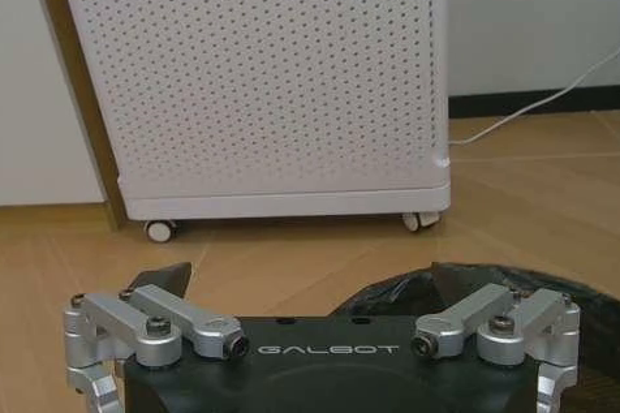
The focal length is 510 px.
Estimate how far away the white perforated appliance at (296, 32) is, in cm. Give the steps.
Physical span ≈ 53.8 cm
Endpoints: (81, 36), (443, 30)
Span in the image = √((443 - 81)² + (36 - 30)²) = 362 px
Depth = focal length × physical span / span in the image = 510 × 53.8 / 362 = 75.8 cm
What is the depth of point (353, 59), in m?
0.733
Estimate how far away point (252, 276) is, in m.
0.821
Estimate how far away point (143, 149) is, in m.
0.858
